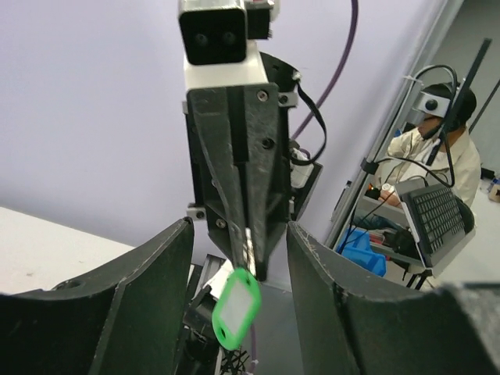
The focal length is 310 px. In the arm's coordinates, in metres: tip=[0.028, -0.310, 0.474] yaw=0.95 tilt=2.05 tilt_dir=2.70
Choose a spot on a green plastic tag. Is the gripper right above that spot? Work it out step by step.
Green plastic tag: at (237, 308)
Where the gripper would land: (230, 245)
Gap right in the picture ≈ 0.011 m
Gap up in the picture ≈ -0.022 m
Picture right, in the arm's axes = (cos(yaw), sin(yaw)) = (cos(0.95), sin(0.95)) = (0.582, 0.813)
Picture up, in the arm's axes = (-sin(yaw), cos(yaw)) = (-0.813, 0.582)
Move = gap right * picture right + gap up * picture up = 0.011 * (0.582, 0.813) + (-0.022) * (-0.813, 0.582) = (0.024, -0.004) m
New position = tip + move = (0.028, -0.310) + (0.024, -0.004) = (0.052, -0.314) m
Distance to move = sqrt(0.024^2 + (-0.004)^2) = 0.024 m
Lined up (within 0.02 m)? 0.024 >= 0.02, so no
